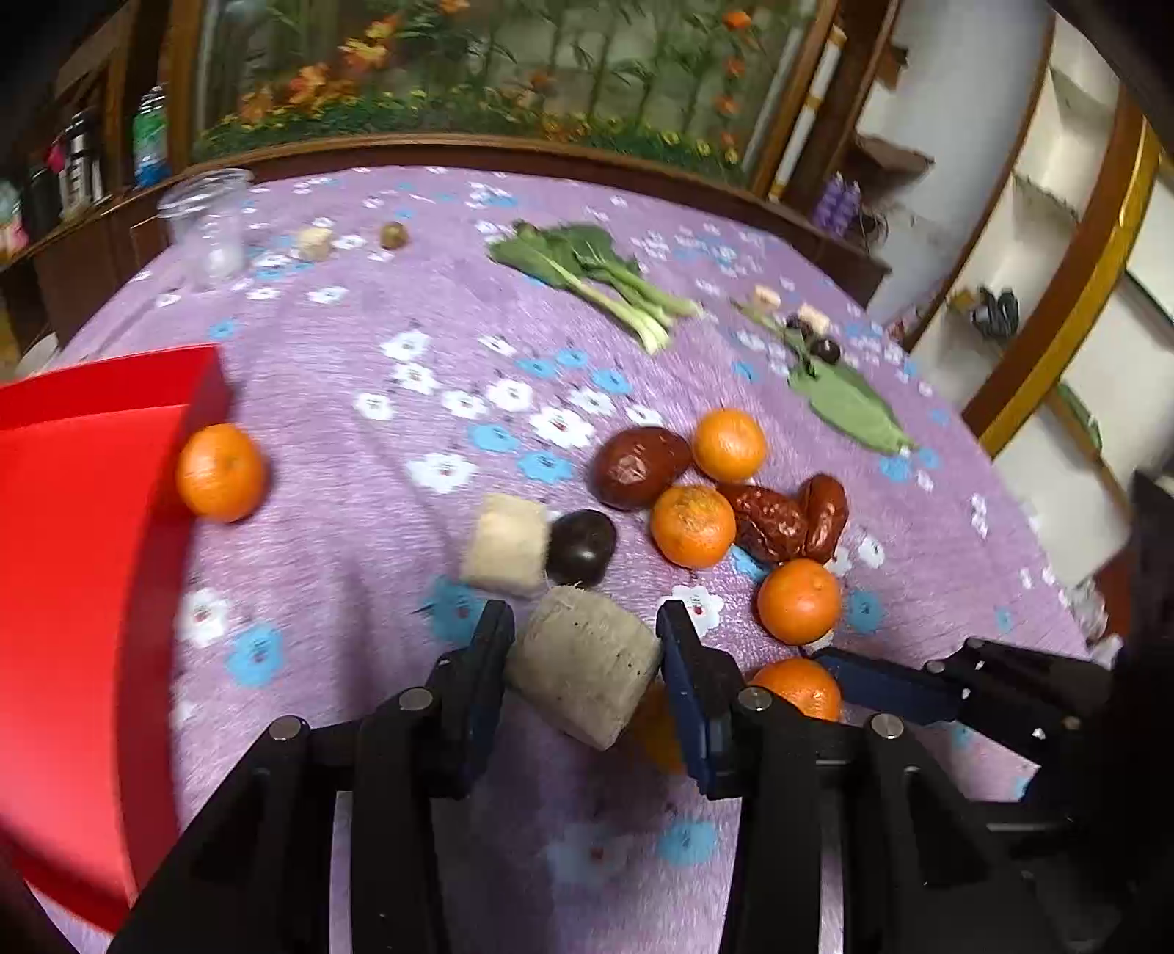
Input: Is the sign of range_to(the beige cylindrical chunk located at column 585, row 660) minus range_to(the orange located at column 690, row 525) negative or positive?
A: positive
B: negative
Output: B: negative
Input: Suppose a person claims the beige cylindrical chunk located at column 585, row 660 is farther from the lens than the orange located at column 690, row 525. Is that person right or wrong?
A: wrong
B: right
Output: A: wrong
